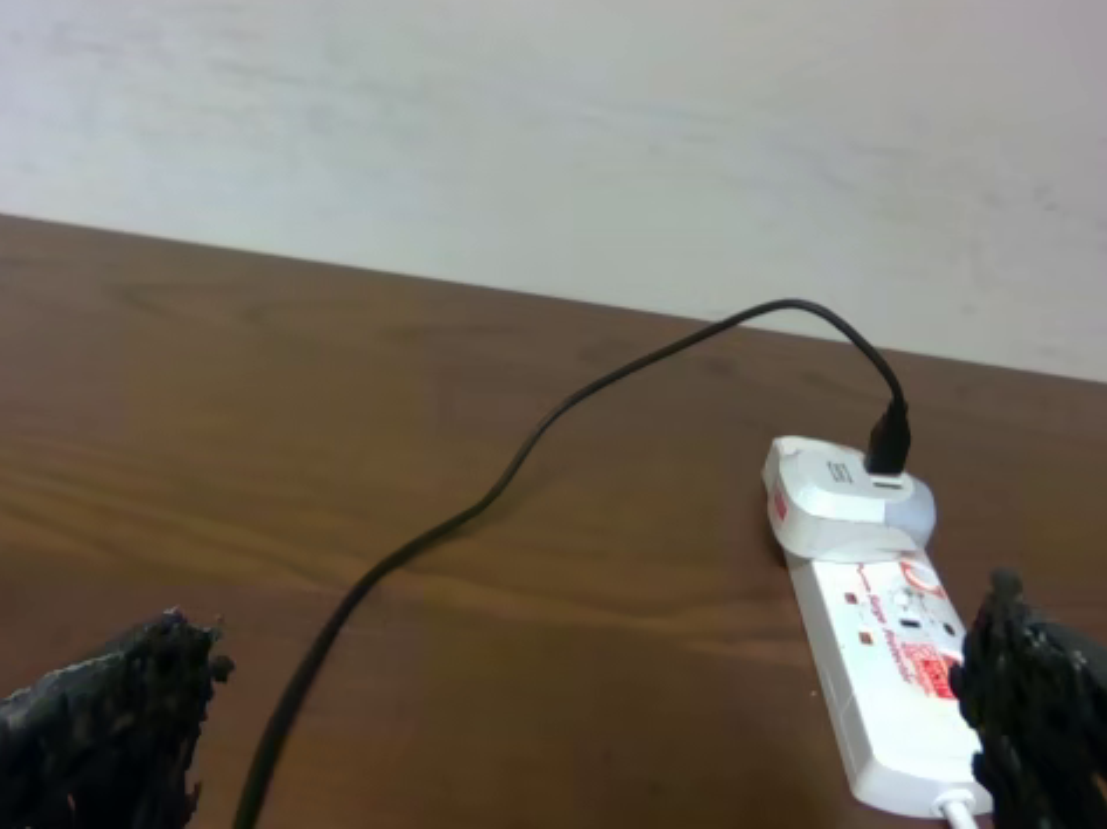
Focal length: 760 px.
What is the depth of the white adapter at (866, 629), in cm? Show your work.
Actual size ≈ 5.8 cm
Edge pixels: (811, 643), (952, 609)
Size in the image = √((952 − 811)² + (643 − 609)²) = 145 px
Distance = focal length × actual size ÷ size in the image = 760 × 5.8 ÷ 145 = 30.4 cm
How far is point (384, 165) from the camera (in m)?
0.577
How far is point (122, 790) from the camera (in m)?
0.081
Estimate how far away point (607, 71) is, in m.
0.533
